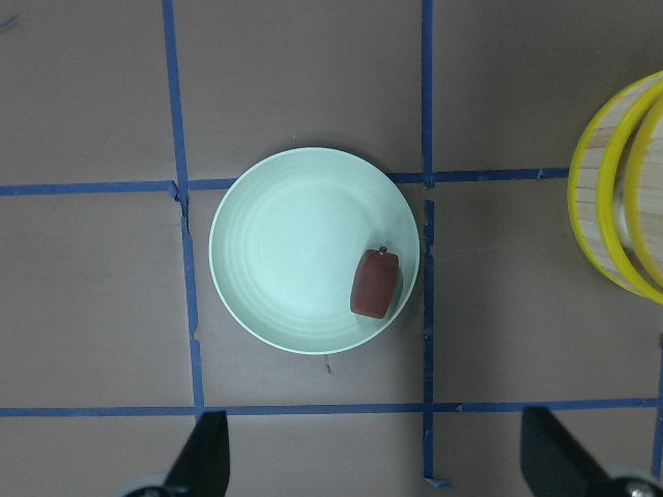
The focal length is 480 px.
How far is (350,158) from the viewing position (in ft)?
1.457

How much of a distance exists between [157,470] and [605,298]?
50.7 centimetres

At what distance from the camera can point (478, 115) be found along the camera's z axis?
1.500 feet

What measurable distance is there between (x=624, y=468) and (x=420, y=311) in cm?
28.0

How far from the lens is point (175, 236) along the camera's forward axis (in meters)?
0.486

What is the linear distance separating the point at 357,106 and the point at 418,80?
0.201 ft

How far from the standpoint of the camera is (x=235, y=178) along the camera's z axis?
475 millimetres

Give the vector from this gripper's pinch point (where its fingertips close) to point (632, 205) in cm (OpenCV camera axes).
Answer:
(22.0, -9.2, 21.3)

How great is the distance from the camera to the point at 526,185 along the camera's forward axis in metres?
0.466

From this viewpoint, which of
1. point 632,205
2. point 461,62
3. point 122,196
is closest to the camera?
point 632,205

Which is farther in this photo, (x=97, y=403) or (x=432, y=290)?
(x=97, y=403)

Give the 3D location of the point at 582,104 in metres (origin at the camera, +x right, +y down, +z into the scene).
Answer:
(0.234, -0.138, 0.452)

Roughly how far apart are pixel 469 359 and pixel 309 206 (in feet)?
0.748

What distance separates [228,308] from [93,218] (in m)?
0.167

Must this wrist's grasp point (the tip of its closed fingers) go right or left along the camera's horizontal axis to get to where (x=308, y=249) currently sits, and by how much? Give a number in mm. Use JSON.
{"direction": "left", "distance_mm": 38}

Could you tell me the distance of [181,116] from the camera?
46.7 cm

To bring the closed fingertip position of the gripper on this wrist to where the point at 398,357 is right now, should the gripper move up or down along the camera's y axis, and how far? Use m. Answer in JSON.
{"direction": "down", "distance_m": 0.054}

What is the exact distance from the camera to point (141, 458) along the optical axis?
52.7 cm

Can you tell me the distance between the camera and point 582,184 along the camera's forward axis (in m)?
0.438

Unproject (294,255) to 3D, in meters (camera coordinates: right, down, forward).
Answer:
(-0.040, 0.005, 0.480)

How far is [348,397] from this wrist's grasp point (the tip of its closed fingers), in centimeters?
36.0

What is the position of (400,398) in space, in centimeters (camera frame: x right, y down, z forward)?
(6.9, 15.5, 50.5)

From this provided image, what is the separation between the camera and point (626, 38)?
44.1cm

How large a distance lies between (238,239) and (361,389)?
202 millimetres

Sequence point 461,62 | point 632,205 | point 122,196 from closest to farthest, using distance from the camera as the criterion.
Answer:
point 632,205
point 461,62
point 122,196

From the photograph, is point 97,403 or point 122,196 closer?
point 122,196

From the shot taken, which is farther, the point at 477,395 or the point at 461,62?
the point at 477,395
